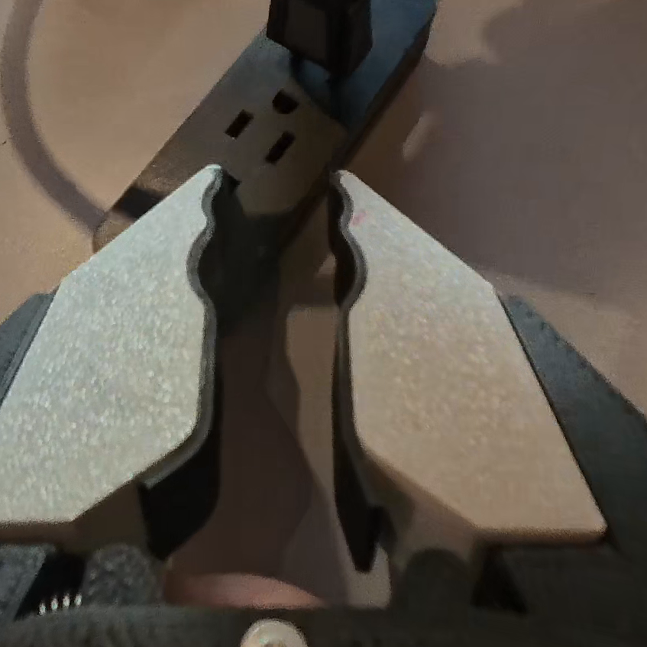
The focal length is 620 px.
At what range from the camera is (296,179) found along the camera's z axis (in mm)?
154

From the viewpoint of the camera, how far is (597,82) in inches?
7.54

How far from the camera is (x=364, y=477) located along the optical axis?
7.5 centimetres

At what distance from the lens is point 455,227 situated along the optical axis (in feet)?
0.581
